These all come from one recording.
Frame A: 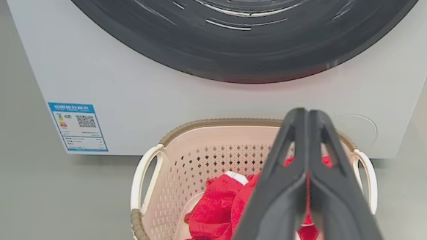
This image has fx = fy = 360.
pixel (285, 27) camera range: 435mm
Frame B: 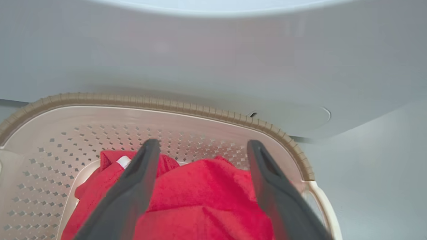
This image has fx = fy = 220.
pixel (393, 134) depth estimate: 431mm
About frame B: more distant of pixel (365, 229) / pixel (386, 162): Pixel (386, 162)
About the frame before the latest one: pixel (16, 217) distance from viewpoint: 623mm
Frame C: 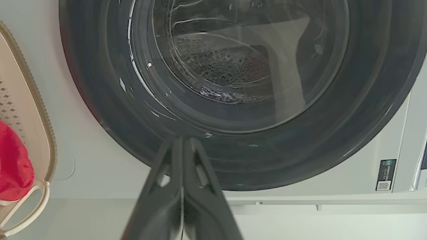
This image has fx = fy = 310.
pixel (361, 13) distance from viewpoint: 381mm
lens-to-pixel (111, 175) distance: 539mm
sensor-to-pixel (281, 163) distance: 483mm
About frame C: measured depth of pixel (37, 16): 409mm
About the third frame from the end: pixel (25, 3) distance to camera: 500mm
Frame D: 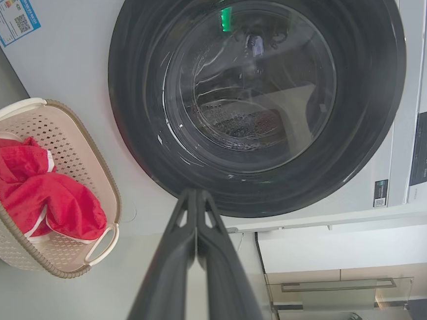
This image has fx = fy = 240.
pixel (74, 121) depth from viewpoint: 425mm
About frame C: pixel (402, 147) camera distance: 479mm
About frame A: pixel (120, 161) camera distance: 695mm
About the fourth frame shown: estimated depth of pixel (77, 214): 425mm
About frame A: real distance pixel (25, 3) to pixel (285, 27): 322mm
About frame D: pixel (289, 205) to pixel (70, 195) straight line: 415mm
